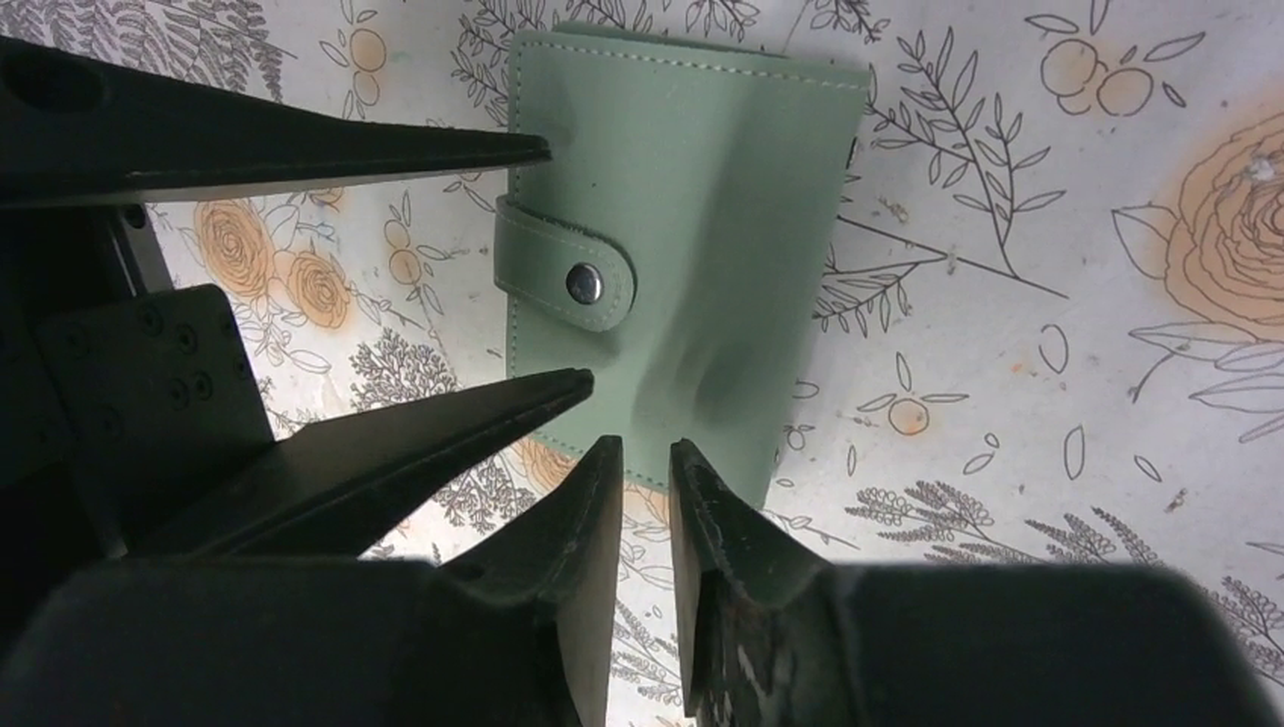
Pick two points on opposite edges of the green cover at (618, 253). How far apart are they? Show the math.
Real size: about 7.8 cm
Edge pixels: (497, 232), (814, 289)
Size in pixels = sqrt((814 - 497)^2 + (289 - 232)^2) = 322 px
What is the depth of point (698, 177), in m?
0.14
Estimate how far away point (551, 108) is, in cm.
14.5
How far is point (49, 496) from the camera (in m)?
0.10
